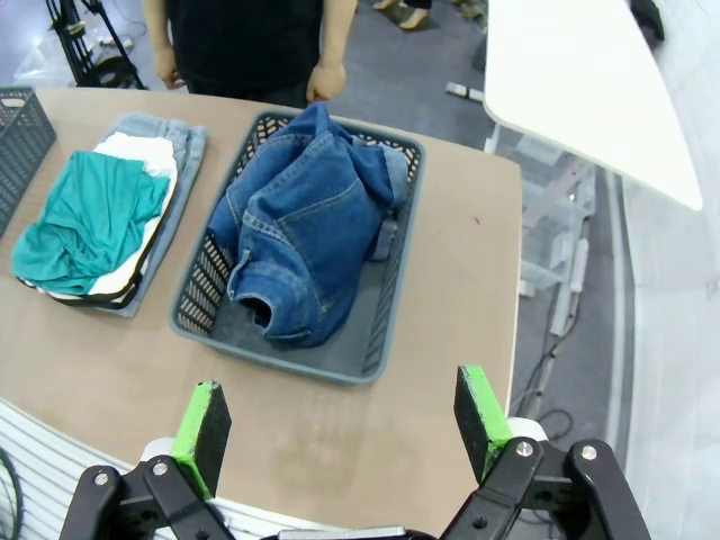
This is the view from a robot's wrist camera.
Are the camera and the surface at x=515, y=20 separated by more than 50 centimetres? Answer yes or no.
Yes
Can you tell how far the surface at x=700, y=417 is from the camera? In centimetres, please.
Around 96.7 centimetres.
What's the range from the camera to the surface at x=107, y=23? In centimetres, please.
Somewhere near 120.7 centimetres.
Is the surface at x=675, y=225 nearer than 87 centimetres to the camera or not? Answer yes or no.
No
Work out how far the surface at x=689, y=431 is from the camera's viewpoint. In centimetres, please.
100.0 centimetres, roughly.
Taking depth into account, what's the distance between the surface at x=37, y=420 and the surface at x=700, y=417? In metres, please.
Straight line: 1.704 metres.
